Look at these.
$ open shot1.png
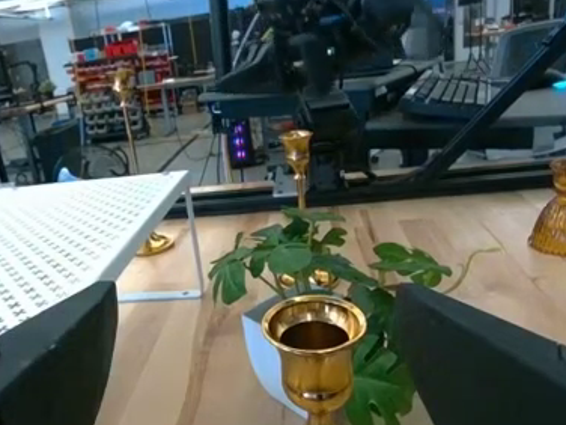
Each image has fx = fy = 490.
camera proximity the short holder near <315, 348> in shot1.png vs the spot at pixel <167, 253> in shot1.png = The short holder near <315, 348> in shot1.png.
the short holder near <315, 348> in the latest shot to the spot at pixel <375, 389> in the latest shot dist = 130 mm.
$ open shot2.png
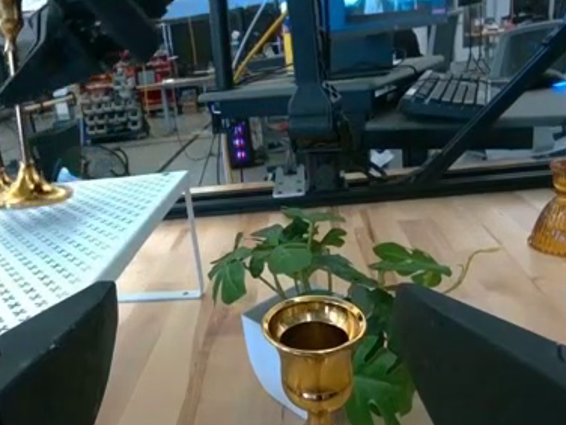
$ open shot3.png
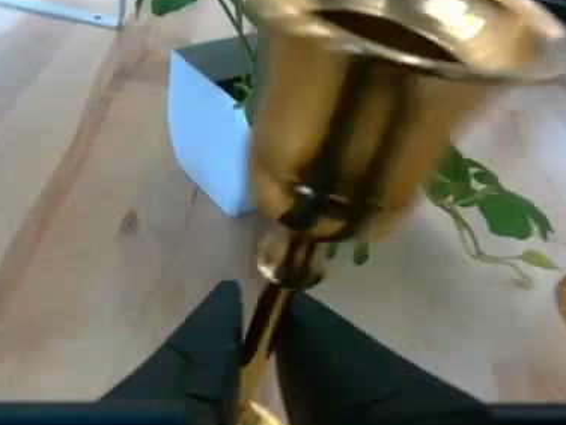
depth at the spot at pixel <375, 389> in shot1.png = 275 mm.
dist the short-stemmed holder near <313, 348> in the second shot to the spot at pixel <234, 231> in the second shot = 560 mm.
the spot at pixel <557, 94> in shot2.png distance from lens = 914 mm.
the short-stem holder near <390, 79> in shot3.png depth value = 59 mm.
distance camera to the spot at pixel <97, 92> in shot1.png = 3887 mm.
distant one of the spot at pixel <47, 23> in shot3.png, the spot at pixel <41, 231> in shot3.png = The spot at pixel <47, 23> in shot3.png.
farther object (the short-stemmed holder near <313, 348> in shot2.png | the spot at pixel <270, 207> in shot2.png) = The spot at pixel <270, 207> in shot2.png.
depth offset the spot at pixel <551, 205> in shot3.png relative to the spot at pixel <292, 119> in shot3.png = 276 mm.
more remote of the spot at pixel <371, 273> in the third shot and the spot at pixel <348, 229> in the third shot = The spot at pixel <371, 273> in the third shot.
